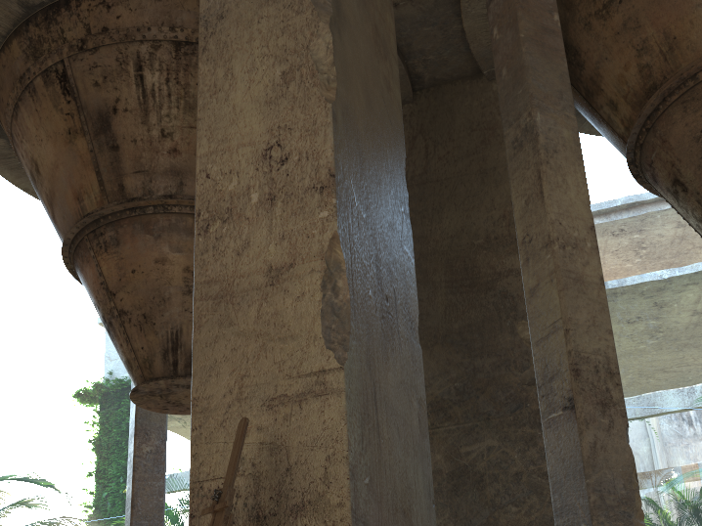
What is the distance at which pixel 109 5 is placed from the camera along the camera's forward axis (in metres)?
6.86

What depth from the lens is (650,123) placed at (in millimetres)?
6019

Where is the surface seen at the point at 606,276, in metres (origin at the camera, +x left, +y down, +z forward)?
(-13.91, 0.69, 46.39)

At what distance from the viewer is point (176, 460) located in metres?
21.6

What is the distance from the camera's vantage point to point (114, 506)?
4054cm

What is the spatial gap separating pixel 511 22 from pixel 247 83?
7.18 ft

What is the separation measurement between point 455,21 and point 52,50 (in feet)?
10.4

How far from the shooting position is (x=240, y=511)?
9.75ft

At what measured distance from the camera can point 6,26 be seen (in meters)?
7.18

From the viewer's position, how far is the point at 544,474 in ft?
20.2

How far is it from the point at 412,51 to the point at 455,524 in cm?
402

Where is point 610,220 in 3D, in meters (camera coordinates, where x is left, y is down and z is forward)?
(-13.48, -2.20, 44.61)

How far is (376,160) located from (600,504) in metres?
1.94

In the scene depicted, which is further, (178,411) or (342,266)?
(178,411)

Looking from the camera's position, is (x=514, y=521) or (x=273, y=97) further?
(x=514, y=521)

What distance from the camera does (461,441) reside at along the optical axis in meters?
6.45

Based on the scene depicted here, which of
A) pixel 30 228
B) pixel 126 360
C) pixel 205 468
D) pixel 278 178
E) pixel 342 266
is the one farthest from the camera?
pixel 30 228

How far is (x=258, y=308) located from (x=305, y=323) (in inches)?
8.6

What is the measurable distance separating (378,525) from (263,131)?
1698mm

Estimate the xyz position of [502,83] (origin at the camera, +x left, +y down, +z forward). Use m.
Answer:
(-0.92, -1.08, 5.38)

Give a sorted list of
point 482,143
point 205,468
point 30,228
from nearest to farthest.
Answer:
1. point 205,468
2. point 482,143
3. point 30,228

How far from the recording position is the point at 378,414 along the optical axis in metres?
3.35

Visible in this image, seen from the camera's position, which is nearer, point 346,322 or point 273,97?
point 346,322
